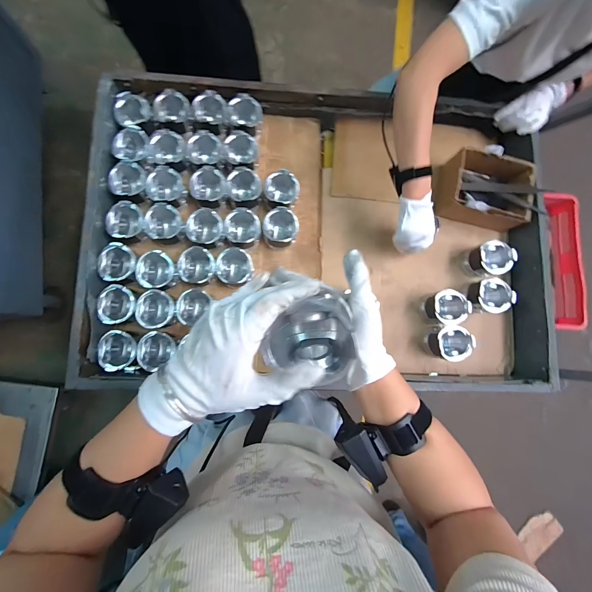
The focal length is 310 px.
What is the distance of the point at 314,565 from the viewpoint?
0.22 meters

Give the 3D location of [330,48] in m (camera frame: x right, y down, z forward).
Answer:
(0.167, -1.181, 1.463)

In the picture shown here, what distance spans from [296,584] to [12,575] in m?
0.22

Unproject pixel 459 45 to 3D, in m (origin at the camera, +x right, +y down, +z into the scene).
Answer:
(0.292, -0.446, 0.546)

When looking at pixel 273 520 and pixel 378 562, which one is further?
pixel 273 520

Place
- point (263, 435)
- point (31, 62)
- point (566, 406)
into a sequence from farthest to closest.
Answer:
point (566, 406)
point (31, 62)
point (263, 435)

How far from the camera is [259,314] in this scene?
0.795 feet

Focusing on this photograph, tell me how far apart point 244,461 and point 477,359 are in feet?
2.32

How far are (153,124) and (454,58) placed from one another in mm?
662

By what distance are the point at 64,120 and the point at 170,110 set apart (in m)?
0.91

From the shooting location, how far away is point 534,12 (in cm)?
58.2

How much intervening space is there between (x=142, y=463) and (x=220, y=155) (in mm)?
693

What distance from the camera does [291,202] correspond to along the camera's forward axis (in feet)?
2.46

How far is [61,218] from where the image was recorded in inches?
52.29

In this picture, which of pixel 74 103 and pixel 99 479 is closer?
pixel 99 479

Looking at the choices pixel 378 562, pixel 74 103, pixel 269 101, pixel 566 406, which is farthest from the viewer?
pixel 566 406

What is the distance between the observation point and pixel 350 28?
1.50m

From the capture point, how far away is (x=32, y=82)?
1.15 meters

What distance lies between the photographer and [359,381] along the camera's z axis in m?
0.33

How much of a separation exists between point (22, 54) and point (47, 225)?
0.61m

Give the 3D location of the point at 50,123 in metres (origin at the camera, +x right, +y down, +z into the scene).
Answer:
(-0.993, -0.698, 1.236)

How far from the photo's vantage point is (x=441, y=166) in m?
0.87

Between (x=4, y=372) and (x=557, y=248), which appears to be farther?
(x=557, y=248)
